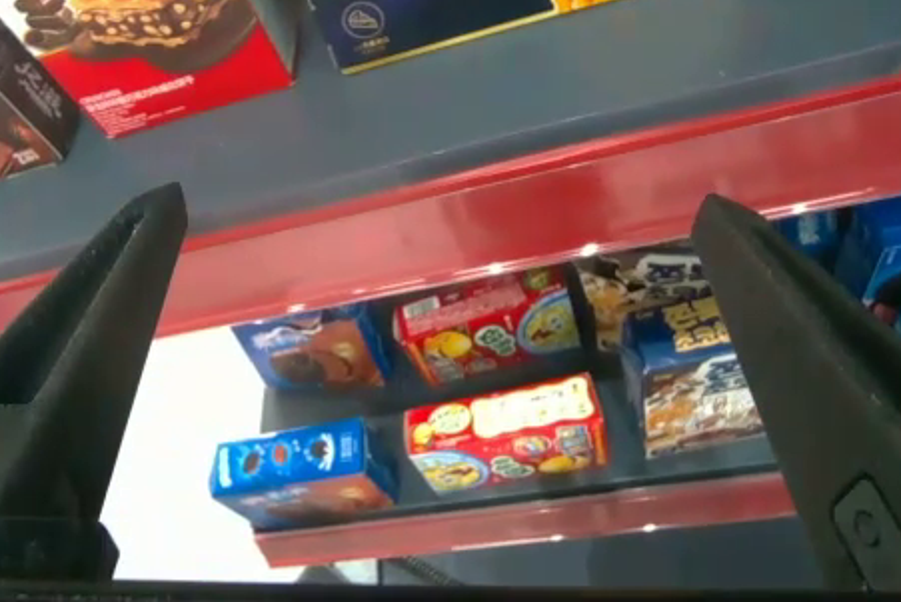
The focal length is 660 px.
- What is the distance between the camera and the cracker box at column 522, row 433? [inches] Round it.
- 19 in
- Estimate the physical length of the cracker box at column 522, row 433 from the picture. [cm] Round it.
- 14 cm
